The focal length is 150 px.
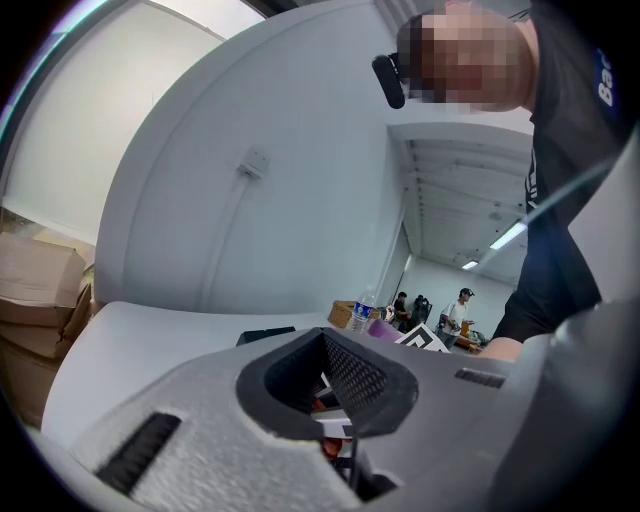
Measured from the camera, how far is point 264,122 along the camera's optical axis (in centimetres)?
42.4

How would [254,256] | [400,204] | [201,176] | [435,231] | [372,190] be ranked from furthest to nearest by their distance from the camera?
[435,231] → [400,204] → [372,190] → [254,256] → [201,176]

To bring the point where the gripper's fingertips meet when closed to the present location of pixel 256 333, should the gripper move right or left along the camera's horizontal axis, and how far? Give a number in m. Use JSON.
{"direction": "left", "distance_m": 0.117}

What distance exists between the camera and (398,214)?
1831mm

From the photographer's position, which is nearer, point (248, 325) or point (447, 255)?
point (248, 325)

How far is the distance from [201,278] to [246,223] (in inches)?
9.47

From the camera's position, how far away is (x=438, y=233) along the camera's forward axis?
9.356 ft

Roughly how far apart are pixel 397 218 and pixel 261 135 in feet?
6.113

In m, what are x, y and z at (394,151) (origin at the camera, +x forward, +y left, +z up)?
(1.304, -0.776, 1.094)

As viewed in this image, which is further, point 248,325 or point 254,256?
point 254,256

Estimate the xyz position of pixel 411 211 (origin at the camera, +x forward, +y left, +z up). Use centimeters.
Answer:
(235.8, -159.6, 77.6)

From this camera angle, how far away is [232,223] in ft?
1.505

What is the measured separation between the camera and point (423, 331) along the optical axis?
0.481 ft

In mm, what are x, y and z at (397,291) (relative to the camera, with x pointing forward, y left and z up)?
(3968, -2195, -1024)

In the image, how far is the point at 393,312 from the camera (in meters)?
3.389

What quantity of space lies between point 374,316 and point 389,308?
3200 mm

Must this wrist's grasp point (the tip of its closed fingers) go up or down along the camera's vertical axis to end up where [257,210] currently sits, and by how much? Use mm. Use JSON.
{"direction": "up", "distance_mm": 219}

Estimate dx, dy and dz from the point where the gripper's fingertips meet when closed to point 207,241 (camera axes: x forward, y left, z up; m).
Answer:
(0.298, 0.361, 0.098)

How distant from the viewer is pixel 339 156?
0.749 metres

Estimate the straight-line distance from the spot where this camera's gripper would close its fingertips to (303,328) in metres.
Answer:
0.458

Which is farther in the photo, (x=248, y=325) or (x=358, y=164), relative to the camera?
(x=358, y=164)

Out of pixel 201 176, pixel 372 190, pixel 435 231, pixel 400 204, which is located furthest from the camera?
pixel 435 231

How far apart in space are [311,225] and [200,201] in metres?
0.482

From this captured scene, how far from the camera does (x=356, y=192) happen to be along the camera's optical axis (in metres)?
0.958

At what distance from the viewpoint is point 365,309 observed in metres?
0.470

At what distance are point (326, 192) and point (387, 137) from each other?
105.3 centimetres

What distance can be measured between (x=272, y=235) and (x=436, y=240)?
4004 mm
